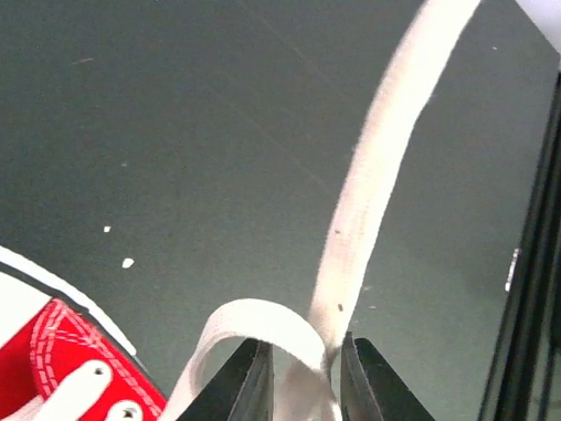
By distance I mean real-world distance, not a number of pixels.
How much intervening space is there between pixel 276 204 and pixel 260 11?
132 mm

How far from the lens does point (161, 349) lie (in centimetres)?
19.0

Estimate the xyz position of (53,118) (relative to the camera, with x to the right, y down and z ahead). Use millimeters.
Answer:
(-102, -41, 199)

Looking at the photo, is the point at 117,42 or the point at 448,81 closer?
the point at 117,42

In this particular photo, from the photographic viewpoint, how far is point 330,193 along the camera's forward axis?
10.34 inches

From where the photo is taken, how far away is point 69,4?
0.219 metres

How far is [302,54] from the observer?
287mm

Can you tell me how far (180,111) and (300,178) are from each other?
7.7 centimetres

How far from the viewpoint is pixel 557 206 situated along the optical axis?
393 millimetres

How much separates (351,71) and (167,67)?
0.134m

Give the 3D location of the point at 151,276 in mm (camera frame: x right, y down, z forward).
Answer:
(-58, 30, 198)

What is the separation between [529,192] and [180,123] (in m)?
0.310

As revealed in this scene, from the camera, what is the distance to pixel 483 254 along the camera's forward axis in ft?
1.035

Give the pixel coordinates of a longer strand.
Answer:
(391, 130)

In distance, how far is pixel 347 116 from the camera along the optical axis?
290mm

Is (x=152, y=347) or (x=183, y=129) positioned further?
(x=183, y=129)

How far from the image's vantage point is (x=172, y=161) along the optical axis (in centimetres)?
22.0

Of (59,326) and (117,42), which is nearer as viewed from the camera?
(59,326)
